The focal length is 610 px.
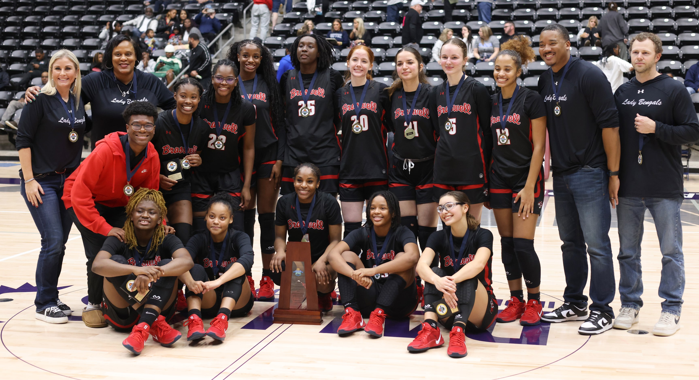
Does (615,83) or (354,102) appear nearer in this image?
(354,102)

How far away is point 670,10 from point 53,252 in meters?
11.9

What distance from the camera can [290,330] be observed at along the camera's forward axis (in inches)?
149

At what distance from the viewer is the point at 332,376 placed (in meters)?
3.05

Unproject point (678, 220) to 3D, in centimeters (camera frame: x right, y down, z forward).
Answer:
(191, 18, 354)

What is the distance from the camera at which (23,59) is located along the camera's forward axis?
14.4 metres

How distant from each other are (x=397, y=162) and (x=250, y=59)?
1.29 meters

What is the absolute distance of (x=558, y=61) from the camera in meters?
3.69

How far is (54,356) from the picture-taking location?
3322 millimetres

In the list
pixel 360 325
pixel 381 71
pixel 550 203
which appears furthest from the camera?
pixel 381 71

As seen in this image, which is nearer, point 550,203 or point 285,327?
point 285,327

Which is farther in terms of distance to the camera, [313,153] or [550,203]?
[550,203]

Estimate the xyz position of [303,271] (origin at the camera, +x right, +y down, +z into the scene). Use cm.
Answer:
(-32, 56, 420)

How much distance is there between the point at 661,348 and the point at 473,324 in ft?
3.37

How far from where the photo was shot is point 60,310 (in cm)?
396

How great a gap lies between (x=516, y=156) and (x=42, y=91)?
300 centimetres

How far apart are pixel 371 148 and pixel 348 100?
1.20 ft

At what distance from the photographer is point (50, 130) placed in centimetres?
386

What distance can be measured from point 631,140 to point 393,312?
180 cm

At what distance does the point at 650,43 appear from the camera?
3459mm

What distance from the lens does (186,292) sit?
151 inches

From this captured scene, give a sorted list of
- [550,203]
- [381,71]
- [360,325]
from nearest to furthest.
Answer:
[360,325], [550,203], [381,71]

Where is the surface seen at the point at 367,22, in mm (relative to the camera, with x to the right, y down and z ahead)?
(378, -3553, 12883)
